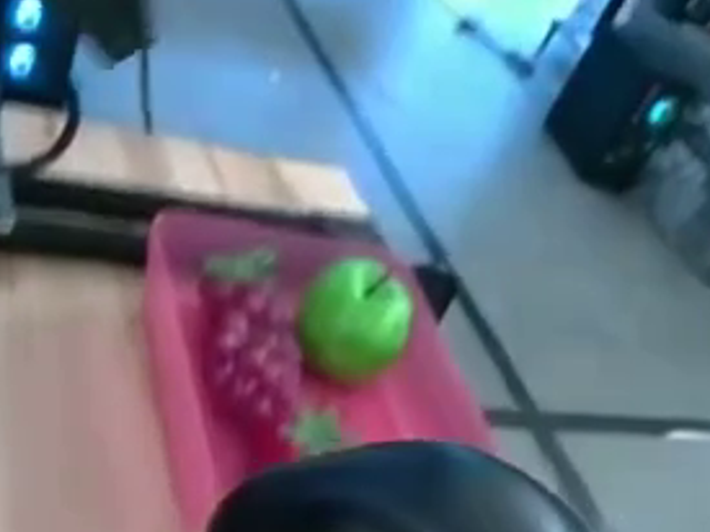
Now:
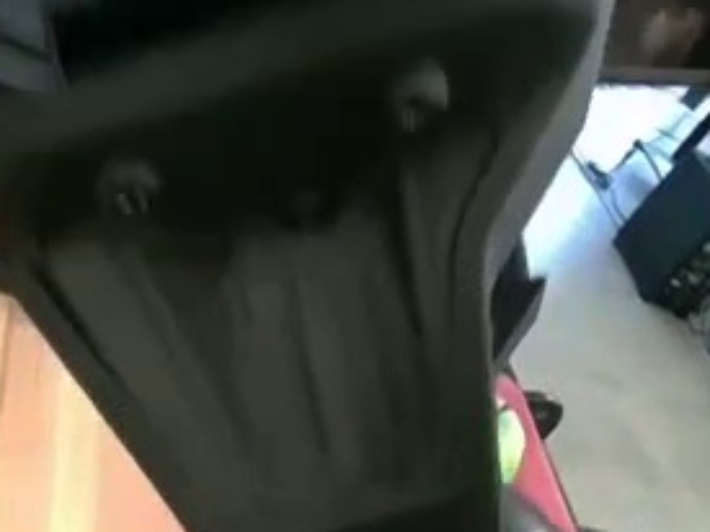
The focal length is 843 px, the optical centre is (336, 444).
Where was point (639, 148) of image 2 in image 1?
[557, 28]
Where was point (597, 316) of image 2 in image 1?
[535, 204]
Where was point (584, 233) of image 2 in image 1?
[512, 124]
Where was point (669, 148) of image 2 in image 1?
[587, 23]
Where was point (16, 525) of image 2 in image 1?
out of view
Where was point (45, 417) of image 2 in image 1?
out of view
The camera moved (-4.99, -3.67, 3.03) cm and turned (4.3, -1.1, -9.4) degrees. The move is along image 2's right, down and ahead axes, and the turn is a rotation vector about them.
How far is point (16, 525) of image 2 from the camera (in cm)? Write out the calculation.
In image 1: out of view, so can't triangulate
Depth: about 40.5 cm
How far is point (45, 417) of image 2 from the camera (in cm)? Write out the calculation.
In image 1: out of view, so can't triangulate
Depth: about 45.8 cm
